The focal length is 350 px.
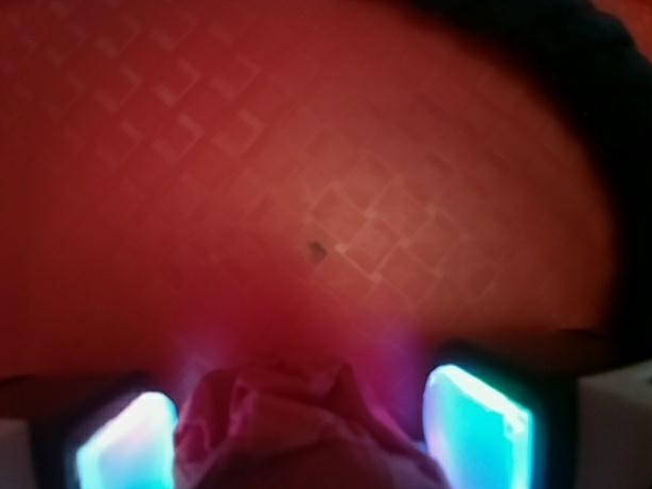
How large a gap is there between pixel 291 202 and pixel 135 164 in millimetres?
34

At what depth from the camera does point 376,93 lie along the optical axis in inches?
3.03

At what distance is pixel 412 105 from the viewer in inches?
3.06

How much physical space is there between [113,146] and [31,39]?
31 mm

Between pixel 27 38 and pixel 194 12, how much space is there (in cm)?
3.8

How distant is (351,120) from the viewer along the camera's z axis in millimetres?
76

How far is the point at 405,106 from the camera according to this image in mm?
78

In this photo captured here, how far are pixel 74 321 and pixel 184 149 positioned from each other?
44 mm

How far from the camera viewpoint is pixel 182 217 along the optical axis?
0.239 feet

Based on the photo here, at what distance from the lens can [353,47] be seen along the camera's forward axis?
76mm

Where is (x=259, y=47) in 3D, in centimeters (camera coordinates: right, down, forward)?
(-1.4, -4.2, 7.4)

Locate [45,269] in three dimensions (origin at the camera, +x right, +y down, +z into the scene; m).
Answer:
(-0.060, 0.005, 0.068)

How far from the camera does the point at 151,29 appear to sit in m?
0.070

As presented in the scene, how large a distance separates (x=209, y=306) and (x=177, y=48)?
2.19 inches

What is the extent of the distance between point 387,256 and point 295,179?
26 millimetres

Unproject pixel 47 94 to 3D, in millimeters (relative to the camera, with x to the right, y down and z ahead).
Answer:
(-59, -32, 67)

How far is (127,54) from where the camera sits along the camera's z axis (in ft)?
0.230

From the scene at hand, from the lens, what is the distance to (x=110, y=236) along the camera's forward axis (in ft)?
0.232
